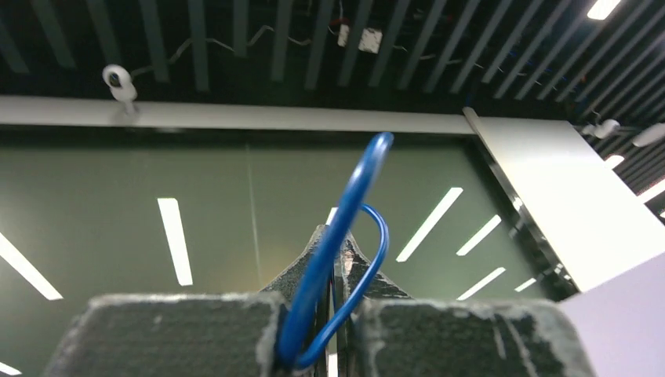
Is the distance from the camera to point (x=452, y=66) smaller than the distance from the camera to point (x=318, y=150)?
No

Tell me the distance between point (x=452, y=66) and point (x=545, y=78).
My estimate is 0.65 meters.

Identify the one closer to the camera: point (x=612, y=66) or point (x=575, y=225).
Should be point (x=575, y=225).

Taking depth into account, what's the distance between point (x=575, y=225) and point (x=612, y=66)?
Roughly 1.07 meters.

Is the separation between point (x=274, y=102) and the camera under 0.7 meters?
No

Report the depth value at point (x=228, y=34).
That's 1.44 meters.

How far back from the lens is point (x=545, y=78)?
Maybe 1.99 meters.

